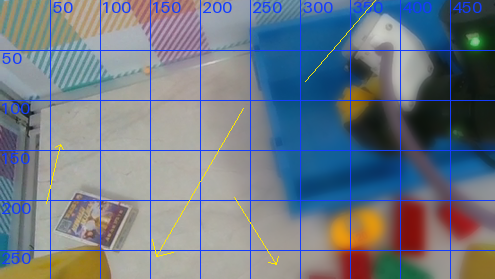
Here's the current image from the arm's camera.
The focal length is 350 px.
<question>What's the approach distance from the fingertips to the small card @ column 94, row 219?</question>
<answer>11.5 inches</answer>
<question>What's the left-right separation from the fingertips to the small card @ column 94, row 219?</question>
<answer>left 9.6 inches</answer>
